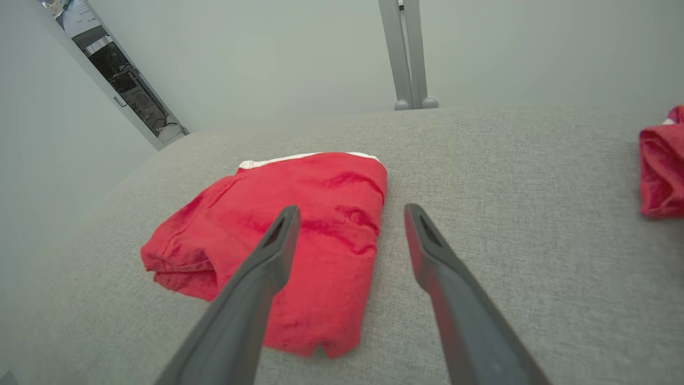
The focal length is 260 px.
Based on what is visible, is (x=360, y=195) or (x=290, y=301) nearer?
(x=290, y=301)

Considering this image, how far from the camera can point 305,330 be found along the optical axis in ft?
0.48

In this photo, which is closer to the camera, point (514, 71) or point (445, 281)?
point (445, 281)

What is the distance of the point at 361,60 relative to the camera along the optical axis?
645 millimetres

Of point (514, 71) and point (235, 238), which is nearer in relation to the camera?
point (235, 238)

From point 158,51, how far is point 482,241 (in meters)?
1.15

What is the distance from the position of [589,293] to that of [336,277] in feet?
0.50

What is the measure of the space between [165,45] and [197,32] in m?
0.18

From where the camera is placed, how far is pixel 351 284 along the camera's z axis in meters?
0.17

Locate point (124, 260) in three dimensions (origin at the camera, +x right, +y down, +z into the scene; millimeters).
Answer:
(-275, 88, 322)

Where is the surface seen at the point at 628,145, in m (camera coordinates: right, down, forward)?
(0.247, -0.040, 0.218)

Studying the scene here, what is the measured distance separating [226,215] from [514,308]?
0.21 metres

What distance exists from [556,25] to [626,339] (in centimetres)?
54.6

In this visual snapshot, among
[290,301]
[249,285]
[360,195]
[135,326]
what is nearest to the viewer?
[249,285]

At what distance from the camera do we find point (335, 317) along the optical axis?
0.493 feet

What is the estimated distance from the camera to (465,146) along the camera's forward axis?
0.911ft

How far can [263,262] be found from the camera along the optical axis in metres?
0.08

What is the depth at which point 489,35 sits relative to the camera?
50.7 cm

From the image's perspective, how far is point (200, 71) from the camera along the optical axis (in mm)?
890

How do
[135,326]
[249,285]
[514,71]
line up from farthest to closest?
[514,71], [135,326], [249,285]

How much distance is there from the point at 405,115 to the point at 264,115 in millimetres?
669

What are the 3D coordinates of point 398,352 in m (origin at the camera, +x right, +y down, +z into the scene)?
(0.034, 0.100, 0.163)

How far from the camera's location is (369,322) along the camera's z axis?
0.18 m
